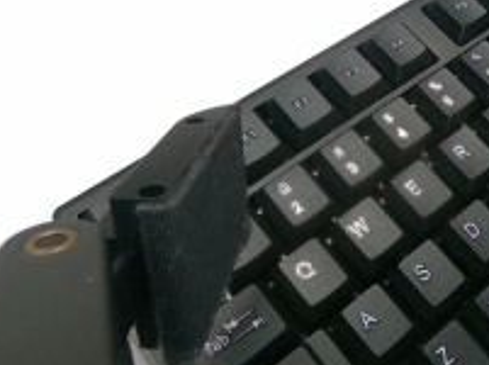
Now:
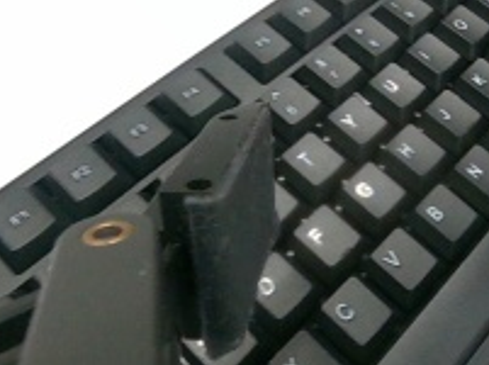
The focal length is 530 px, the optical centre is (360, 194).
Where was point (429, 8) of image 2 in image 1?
out of view
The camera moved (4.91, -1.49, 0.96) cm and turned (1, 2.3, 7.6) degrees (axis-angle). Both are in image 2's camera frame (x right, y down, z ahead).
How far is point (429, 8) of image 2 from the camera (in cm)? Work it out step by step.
Same point in image 1: out of view, so can't triangulate
Depth ≈ 18.2 cm
